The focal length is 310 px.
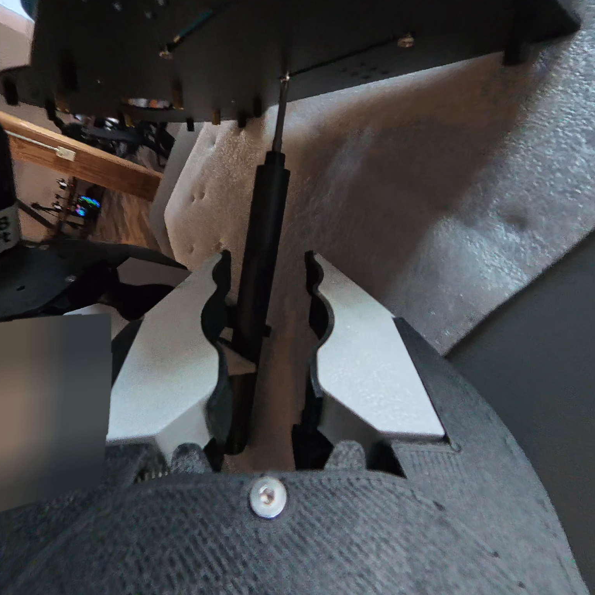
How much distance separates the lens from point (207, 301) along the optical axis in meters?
0.098

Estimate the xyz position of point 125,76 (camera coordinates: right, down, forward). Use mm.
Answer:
(-77, -99, 126)

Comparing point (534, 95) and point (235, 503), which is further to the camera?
point (534, 95)

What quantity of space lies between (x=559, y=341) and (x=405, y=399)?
54mm

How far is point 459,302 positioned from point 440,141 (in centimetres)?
6.3

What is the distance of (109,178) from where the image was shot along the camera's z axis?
2.821 metres

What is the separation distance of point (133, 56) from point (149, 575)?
5.82 inches

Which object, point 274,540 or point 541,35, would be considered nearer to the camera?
point 274,540

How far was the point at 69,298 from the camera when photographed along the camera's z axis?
162mm

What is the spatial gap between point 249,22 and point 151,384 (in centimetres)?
10.3

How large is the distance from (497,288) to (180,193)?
0.311 meters

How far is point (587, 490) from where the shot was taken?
0.087m

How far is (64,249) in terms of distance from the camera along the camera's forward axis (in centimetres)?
18.3

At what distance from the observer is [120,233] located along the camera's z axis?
4.687 m

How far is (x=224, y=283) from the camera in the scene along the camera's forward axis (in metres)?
0.126

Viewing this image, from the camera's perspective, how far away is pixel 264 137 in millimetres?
213

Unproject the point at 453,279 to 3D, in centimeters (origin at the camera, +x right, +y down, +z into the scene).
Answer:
(5.3, -0.7, 11.2)

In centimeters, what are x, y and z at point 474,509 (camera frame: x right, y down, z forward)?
(2.9, 3.5, 5.7)

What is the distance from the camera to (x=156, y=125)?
2.615 metres

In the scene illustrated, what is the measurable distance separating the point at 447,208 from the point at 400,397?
77 mm
